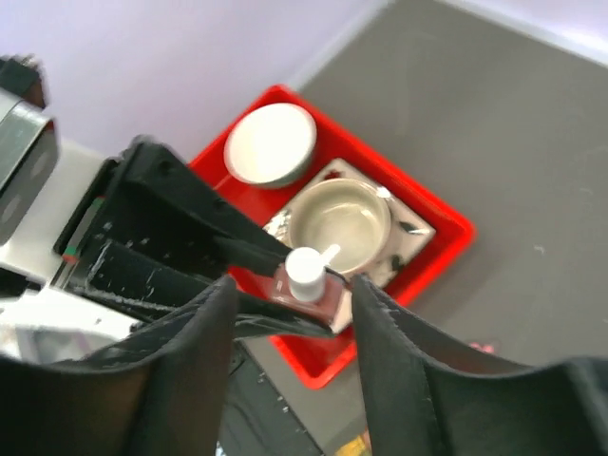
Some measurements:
**Claim one: the white cap at x=305, y=265 is bigger than the white bowl at x=271, y=142. Claim two: the white bowl at x=271, y=142 is bigger than the white cap at x=305, y=265. Which claim is true, claim two or claim one?
[A] claim one
[B] claim two**
B

**True or false: the white cap at x=305, y=265 is not larger than the white bowl at x=271, y=142 in real life?
[A] true
[B] false**
A

